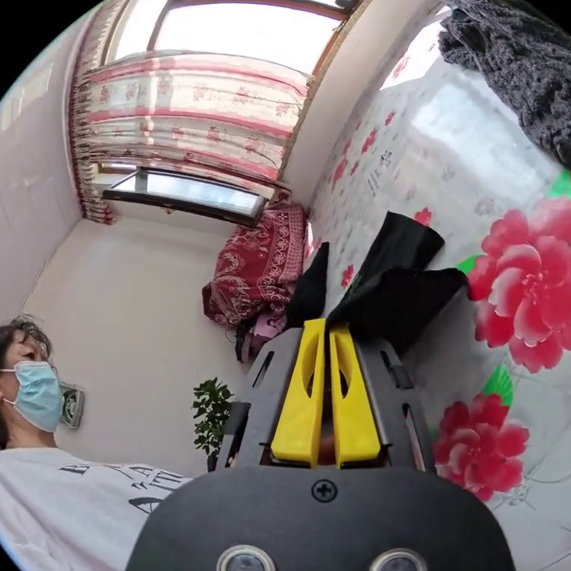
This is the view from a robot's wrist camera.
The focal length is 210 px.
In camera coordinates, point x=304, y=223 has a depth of 1.70 metres.
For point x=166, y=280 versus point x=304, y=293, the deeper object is point x=166, y=280.
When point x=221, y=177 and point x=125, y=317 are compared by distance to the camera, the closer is point x=125, y=317.
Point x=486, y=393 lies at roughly 0.14 metres from the camera.
